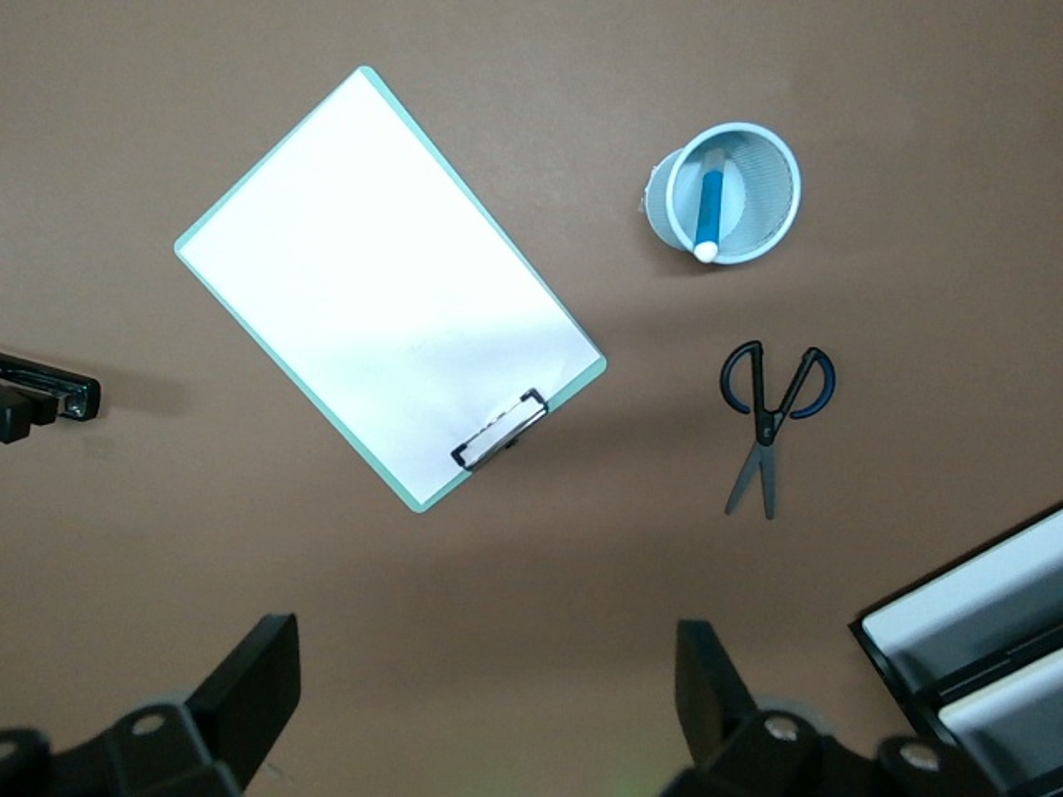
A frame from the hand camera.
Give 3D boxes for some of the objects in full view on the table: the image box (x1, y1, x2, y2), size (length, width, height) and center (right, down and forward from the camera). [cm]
- light blue pen cup: [643, 121, 801, 264], [9.5, 8.8, 9.8], [13.3, -14.8, 46.9] cm

